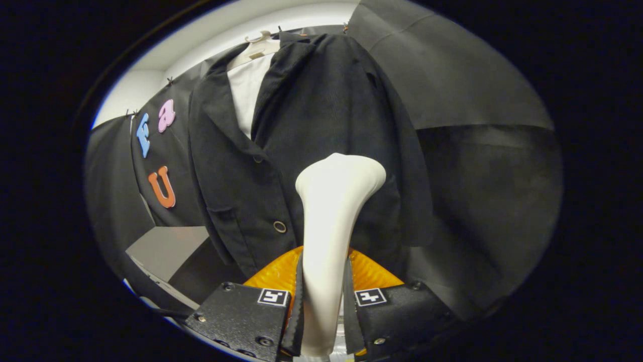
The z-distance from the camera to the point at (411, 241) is 23.9cm.
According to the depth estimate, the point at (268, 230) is 23.5cm from the camera.
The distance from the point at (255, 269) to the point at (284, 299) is 25.8cm.
